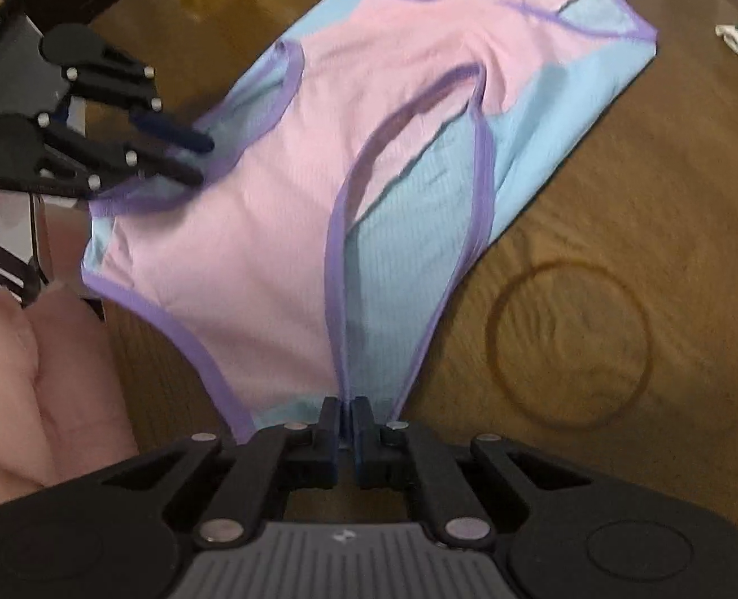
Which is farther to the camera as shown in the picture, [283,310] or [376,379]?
[283,310]

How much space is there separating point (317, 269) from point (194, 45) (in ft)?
1.142

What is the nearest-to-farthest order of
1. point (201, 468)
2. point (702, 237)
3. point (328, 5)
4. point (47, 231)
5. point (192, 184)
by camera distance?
point (201, 468) → point (702, 237) → point (192, 184) → point (328, 5) → point (47, 231)

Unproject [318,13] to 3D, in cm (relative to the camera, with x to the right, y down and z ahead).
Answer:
(-4.3, -26.2, 31.9)

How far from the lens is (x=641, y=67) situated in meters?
0.218

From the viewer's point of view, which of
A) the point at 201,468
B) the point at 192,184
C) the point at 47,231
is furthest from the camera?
the point at 47,231

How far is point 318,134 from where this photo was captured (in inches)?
9.69

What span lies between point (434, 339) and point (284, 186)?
0.126m

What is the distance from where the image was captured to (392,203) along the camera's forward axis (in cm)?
21.2

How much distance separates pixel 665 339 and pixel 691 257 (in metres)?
0.050

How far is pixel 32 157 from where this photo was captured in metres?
0.166

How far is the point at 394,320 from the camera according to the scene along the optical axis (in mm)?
187

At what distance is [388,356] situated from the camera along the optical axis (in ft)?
0.594

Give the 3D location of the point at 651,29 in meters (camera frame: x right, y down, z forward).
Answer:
(0.233, -0.219, 0.231)

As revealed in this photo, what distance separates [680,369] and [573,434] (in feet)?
0.197

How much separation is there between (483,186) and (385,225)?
5.4 cm

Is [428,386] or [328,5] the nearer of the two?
[428,386]

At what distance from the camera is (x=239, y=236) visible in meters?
0.228

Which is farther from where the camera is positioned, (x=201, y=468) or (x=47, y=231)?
(x=47, y=231)

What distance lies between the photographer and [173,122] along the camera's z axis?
9.03 inches

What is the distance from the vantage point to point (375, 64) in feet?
0.863

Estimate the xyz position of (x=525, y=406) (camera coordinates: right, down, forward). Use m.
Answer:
(0.064, 0.043, 0.160)

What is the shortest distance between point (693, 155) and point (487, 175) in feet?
0.456
